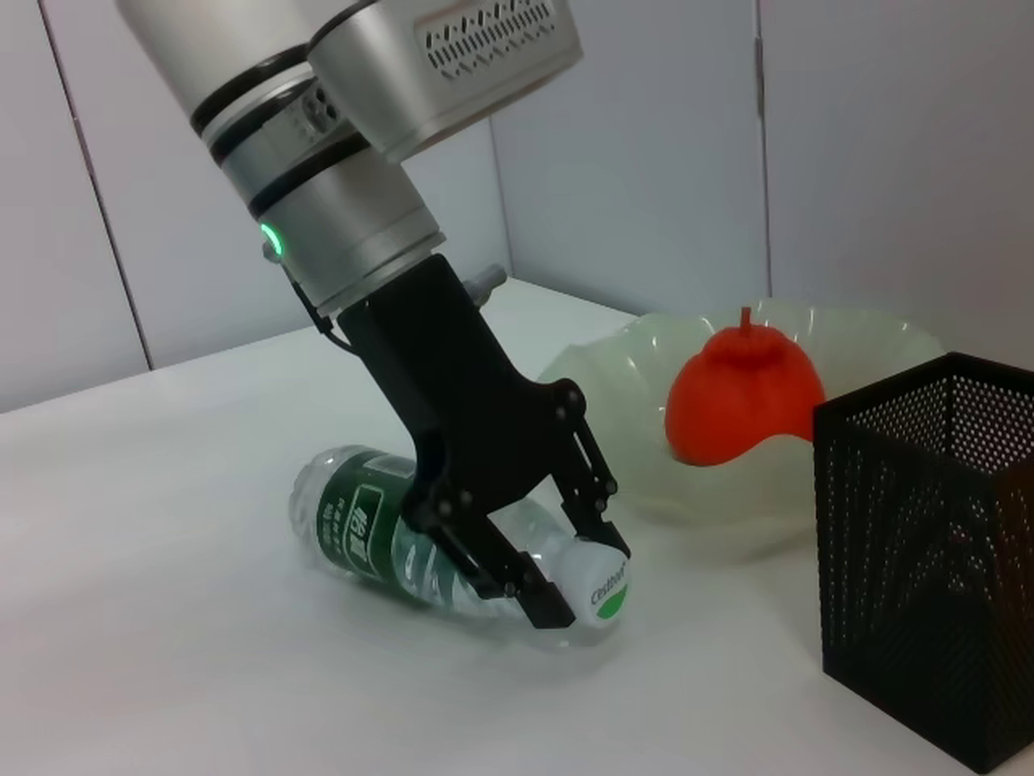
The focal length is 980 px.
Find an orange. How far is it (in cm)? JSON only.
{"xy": [742, 393], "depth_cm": 51.5}
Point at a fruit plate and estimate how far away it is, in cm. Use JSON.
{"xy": [873, 346], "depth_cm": 55.7}
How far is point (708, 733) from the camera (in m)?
0.356
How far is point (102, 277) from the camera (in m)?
0.840
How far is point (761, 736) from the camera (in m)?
0.350
